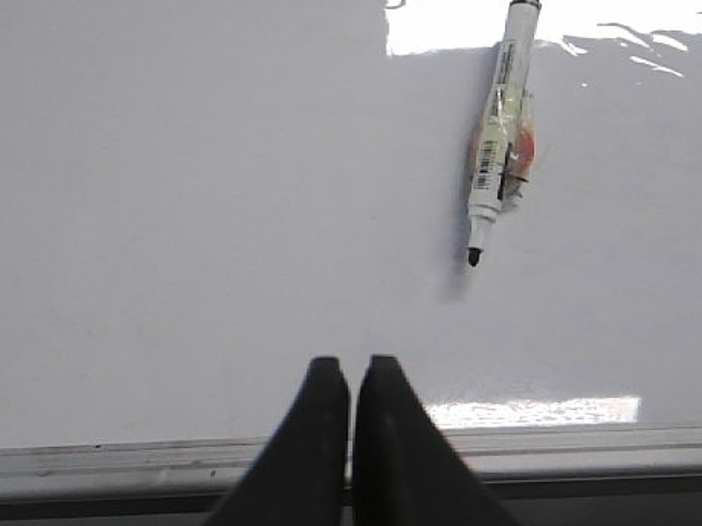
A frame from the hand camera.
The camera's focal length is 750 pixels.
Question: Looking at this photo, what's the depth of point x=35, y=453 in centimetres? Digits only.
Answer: 31.8

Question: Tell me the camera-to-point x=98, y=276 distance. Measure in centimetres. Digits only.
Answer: 33.6

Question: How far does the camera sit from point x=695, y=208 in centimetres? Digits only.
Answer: 35.5

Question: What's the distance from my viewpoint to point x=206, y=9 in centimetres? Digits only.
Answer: 37.2

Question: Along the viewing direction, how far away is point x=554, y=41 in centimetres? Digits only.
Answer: 37.5

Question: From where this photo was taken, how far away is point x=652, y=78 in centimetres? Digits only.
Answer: 37.2

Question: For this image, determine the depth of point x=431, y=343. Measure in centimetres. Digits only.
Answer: 33.5

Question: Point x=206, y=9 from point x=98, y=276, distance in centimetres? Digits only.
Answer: 14.4

